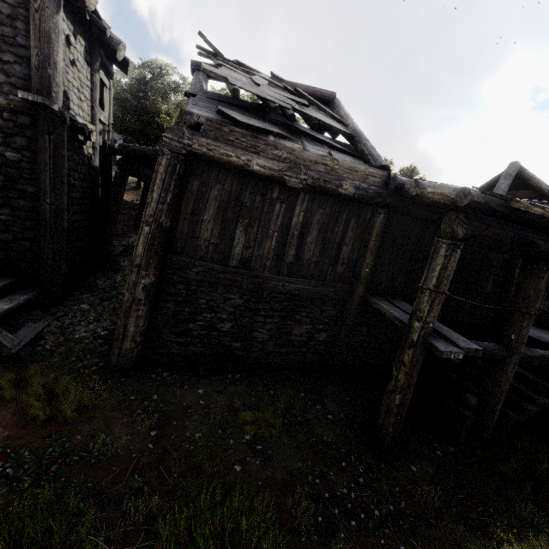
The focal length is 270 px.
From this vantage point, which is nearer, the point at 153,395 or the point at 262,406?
the point at 153,395

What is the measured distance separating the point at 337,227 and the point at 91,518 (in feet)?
21.0

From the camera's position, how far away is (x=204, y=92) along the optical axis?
23.2 feet

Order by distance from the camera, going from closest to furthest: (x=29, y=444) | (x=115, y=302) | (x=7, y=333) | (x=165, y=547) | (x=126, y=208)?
1. (x=165, y=547)
2. (x=29, y=444)
3. (x=7, y=333)
4. (x=115, y=302)
5. (x=126, y=208)

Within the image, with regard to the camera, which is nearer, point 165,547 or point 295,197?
point 165,547

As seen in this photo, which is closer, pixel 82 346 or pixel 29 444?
pixel 29 444

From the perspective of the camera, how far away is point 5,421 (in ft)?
14.0

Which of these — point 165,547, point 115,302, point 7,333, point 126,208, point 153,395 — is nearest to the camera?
point 165,547

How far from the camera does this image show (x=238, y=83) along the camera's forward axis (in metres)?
6.46

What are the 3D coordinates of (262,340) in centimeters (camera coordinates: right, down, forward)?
(-30, 162, 669)

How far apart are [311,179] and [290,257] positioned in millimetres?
1799

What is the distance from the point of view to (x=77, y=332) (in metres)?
6.59

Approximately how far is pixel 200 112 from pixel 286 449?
6980mm

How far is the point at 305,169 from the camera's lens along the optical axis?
6047 mm

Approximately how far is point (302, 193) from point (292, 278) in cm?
196

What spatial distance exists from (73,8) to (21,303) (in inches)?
296

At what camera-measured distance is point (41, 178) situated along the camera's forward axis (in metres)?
6.71

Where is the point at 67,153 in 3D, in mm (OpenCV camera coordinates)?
(-5536, -3221, 7336)

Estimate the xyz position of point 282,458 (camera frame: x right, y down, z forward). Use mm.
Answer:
(137, 3095, 4617)

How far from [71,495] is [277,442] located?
3016 mm

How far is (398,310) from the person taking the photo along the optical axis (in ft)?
20.6

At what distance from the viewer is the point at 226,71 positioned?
22.4 feet

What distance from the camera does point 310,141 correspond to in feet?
22.7
